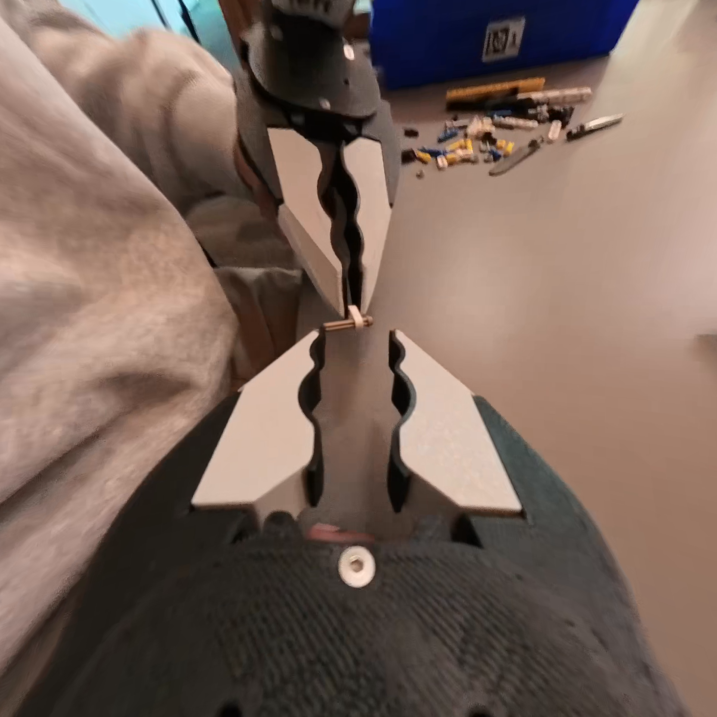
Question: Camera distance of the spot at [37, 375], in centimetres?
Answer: 12.8

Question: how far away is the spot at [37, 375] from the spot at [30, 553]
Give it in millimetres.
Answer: 70

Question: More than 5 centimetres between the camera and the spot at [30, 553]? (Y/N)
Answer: Y

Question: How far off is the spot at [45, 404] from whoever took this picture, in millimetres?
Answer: 123

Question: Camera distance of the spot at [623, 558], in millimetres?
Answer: 128

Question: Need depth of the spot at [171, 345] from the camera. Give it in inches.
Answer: 6.4

